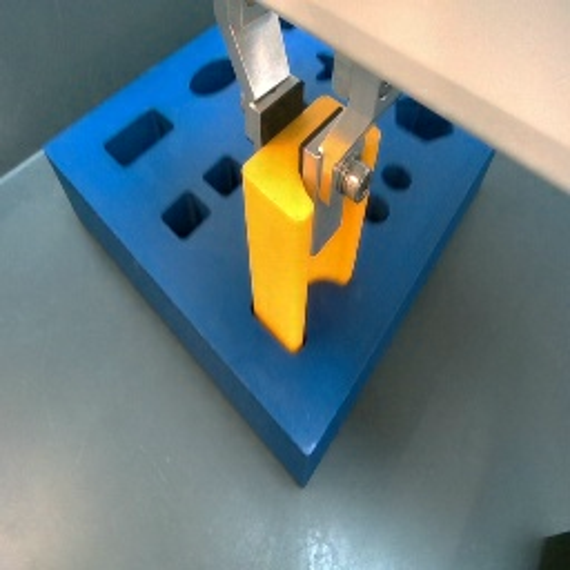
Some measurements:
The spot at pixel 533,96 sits 5.8 centimetres from the camera.
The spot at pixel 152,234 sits 19.4 centimetres from the camera.
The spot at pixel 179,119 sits 24.1 centimetres from the camera.
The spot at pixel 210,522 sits 17.6 centimetres from the camera.
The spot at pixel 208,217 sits 20.9 centimetres from the camera.
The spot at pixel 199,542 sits 17.2 centimetres from the camera.
